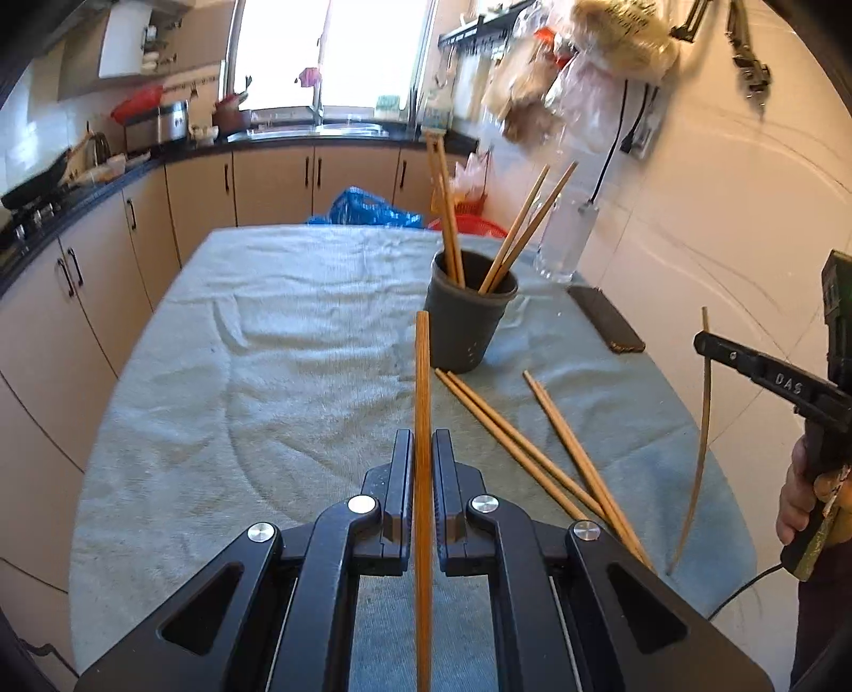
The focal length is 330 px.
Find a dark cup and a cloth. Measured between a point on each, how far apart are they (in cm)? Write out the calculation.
Dark cup: at (463, 318), depth ≈ 28.5 cm
Cloth: at (267, 382), depth ≈ 27.8 cm
Gap across the image ≈ 18.8 cm
Depth gap = 28.5 - 27.8 = 0.7 cm
Distance = √(gap across the image² + depth gap²) = √(18.8² + 0.7²) = 18.8 cm
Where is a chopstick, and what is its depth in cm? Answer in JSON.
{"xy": [472, 395], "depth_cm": 31.0}
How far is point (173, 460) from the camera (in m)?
0.198
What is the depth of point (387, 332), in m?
0.359
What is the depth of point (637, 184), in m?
0.523
